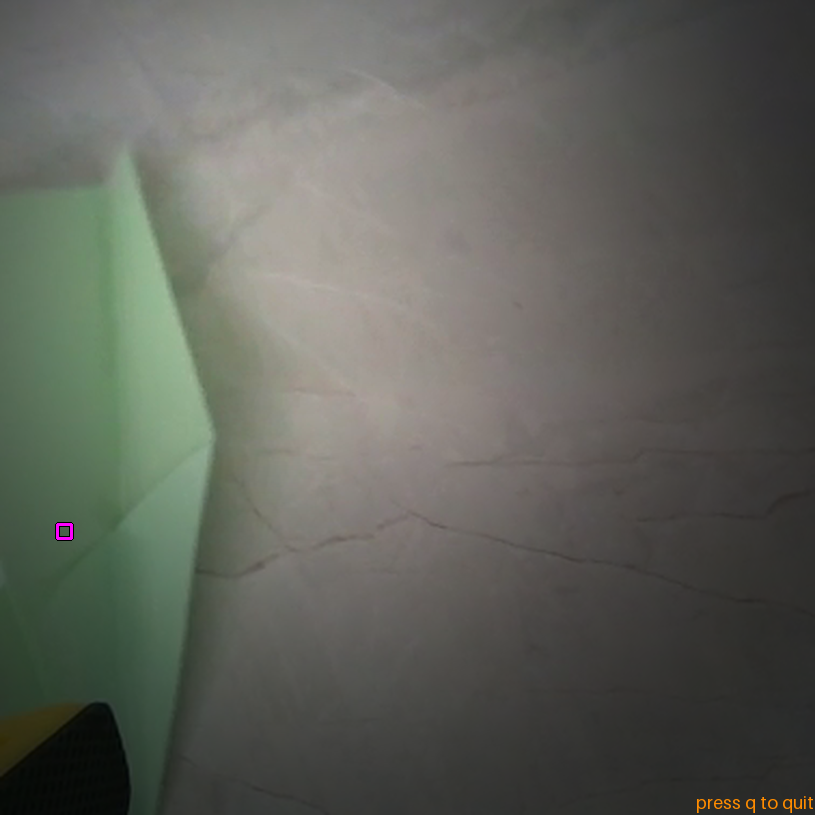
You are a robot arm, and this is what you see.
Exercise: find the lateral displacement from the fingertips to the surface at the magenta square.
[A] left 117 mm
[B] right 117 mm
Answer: A
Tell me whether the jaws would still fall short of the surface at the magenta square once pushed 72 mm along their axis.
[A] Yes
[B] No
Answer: A
